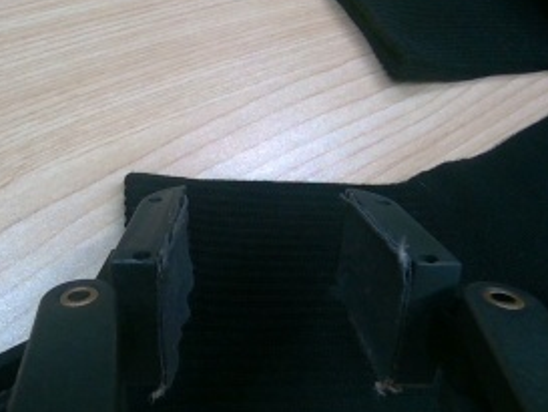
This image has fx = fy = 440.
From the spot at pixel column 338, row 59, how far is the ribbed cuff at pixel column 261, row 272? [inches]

I get 4.3 in.

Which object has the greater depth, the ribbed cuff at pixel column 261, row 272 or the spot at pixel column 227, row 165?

Farther: the spot at pixel column 227, row 165

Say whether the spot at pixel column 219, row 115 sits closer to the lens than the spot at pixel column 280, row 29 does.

Yes

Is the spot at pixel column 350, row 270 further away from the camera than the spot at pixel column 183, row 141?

No

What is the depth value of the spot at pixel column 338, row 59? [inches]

7.3 in or so.

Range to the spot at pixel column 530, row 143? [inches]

Looks like 7.1 in.

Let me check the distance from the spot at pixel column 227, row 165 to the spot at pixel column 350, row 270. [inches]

It's about 2.6 in.

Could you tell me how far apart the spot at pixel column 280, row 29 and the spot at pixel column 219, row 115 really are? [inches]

I get 2.3 in.

